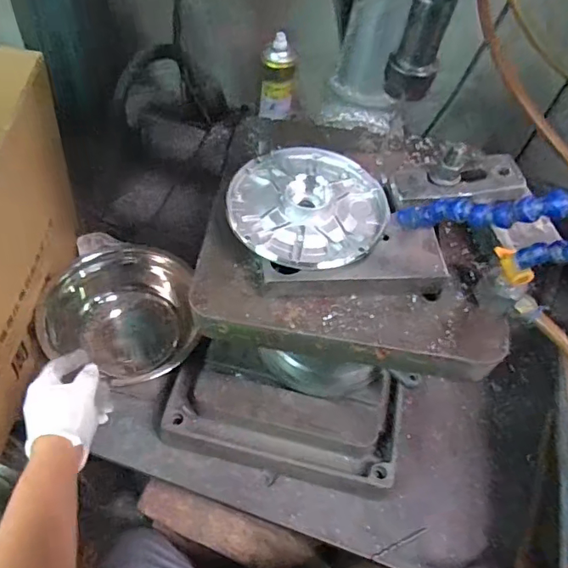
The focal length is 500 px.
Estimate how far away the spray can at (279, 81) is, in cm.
88.6
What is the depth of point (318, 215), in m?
0.422
